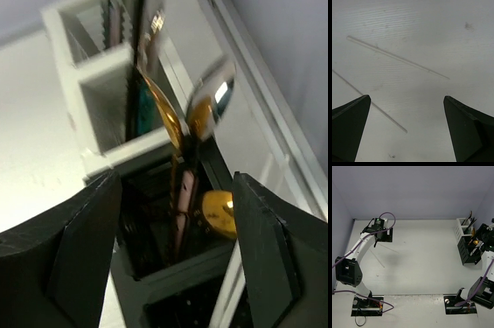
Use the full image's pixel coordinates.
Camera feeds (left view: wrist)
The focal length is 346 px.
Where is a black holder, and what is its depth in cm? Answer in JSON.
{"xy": [161, 282], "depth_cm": 23.4}
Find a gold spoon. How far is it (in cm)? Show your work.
Location: (214, 212)
Opposite edges: (215, 190), (220, 233)
Apparent size = sqrt((220 - 215)^2 + (233 - 190)^2) = 43 px
Real size: about 3.1 cm
Distance = focal length * real size / apparent size = 346 * 3.1 / 43 = 24.9 cm
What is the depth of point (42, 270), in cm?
6.7
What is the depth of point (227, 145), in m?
0.402
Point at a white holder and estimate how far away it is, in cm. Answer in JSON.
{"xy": [103, 89], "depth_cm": 32.1}
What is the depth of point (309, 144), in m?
0.417
